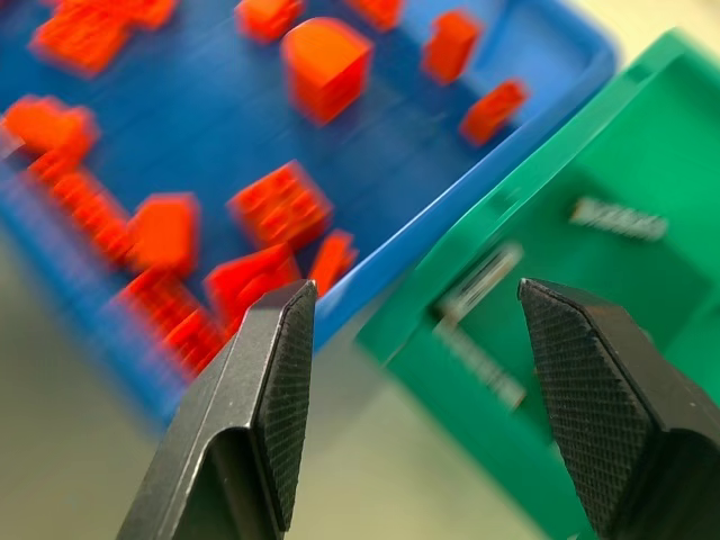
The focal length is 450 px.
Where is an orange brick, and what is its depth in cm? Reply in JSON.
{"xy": [326, 55], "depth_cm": 21.2}
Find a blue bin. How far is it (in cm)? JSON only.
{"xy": [196, 117], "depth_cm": 22.5}
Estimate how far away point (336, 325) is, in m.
0.141
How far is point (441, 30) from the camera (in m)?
0.219
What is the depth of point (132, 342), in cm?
13.0
